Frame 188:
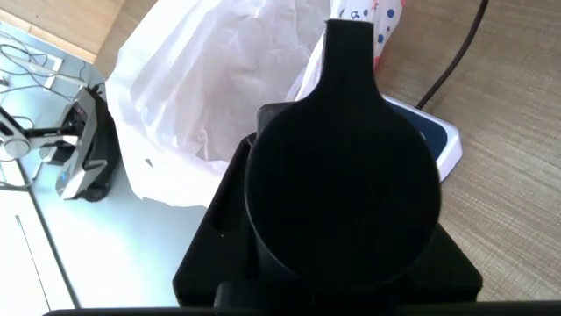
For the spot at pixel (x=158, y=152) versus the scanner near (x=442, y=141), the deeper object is the spot at pixel (x=158, y=152).
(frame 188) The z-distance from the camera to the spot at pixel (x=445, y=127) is 21.0 cm.
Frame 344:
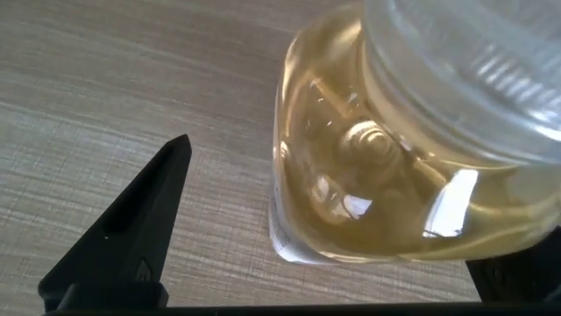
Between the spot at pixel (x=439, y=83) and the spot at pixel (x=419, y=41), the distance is 3.8 cm.
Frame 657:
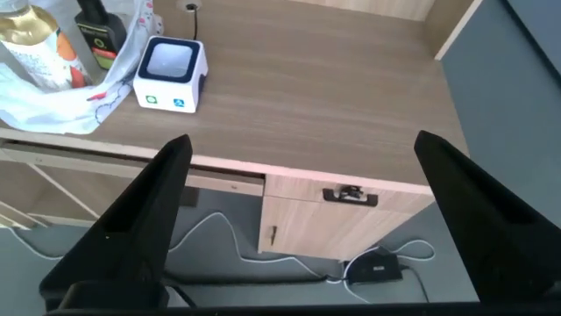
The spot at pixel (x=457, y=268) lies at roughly 111.7 cm from the camera.
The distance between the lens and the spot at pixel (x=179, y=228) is 102.4 cm.
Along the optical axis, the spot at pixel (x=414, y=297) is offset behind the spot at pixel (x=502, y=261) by 99.2 cm.
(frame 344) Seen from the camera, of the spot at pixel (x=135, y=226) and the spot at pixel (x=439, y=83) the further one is the spot at pixel (x=439, y=83).
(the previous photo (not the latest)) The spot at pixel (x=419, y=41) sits 21.9 cm from the camera.
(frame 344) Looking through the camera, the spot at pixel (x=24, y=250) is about 16.6 cm away.
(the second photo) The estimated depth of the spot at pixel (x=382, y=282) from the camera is 18.2 cm.
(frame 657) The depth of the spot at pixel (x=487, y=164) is 140.3 cm.
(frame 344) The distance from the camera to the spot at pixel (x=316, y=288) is 17.8 cm.
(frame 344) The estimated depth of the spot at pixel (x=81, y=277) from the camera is 6.4 cm.
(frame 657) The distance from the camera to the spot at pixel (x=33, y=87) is 37.3 cm.
